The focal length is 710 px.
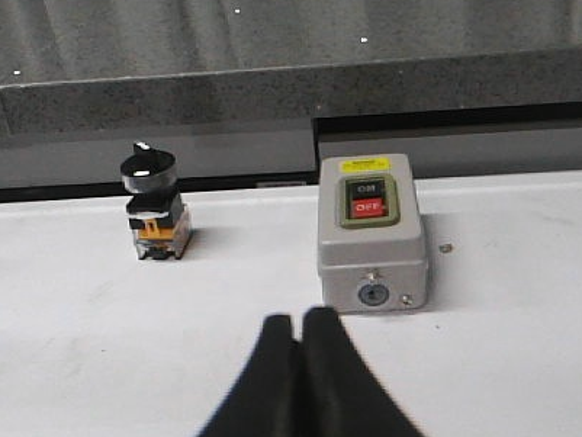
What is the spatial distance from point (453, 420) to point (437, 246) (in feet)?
0.459

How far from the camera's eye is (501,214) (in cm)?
46.5

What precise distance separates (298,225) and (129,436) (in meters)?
0.190

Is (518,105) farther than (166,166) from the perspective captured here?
Yes

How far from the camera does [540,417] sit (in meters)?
0.320

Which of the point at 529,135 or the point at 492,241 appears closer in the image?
the point at 492,241

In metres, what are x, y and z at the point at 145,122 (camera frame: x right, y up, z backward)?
(-0.104, 0.069, -0.509)

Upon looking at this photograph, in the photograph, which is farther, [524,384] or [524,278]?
[524,278]

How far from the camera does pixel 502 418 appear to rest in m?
0.322

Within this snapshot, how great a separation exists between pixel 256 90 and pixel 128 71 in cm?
9.7

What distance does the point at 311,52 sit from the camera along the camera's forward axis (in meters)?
0.499

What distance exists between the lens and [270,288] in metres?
0.430

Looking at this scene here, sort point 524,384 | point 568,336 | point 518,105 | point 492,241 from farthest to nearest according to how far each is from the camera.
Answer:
point 518,105
point 492,241
point 568,336
point 524,384

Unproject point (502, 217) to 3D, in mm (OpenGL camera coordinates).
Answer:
(138, 1, -463)

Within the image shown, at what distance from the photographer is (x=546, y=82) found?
459mm

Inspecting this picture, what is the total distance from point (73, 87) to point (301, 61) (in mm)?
162

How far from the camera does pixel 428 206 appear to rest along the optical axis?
48.5 centimetres

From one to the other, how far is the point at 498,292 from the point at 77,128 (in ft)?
1.033

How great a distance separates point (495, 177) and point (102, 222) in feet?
0.939

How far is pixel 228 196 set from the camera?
1.754 ft

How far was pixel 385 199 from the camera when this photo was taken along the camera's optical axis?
0.398m

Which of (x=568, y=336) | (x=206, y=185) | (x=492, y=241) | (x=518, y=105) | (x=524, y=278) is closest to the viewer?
(x=568, y=336)

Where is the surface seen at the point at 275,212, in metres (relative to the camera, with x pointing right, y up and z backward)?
(-0.011, 0.004, -0.506)
